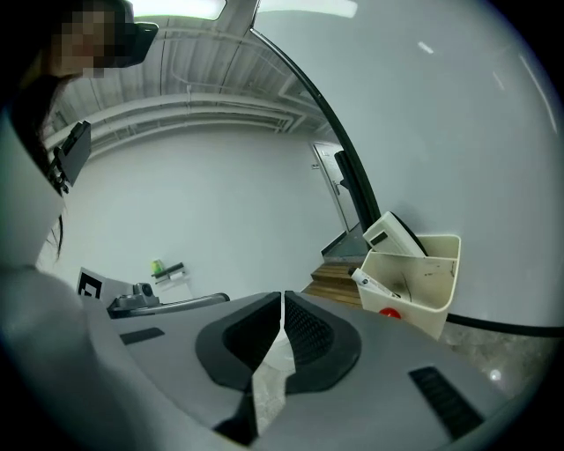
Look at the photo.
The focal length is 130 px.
1. Could you figure out which of the white marker at (374,286) and the surface at (222,260) is farther away? Reply in plain English.
Looks like the surface at (222,260).
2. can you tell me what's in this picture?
it's a fisheye view past a dark gripper toward a big glossy white board with a cream holder of supplies by it, and part of a person on the left.
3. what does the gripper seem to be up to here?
probably handling whiteboard supplies
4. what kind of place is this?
it's an indoor room with pale walls and exposed pipes along the ceiling.
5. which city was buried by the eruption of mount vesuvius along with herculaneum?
pompeii was buried in that eruption in 79 ad.
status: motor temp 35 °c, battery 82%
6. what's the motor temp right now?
35 °c
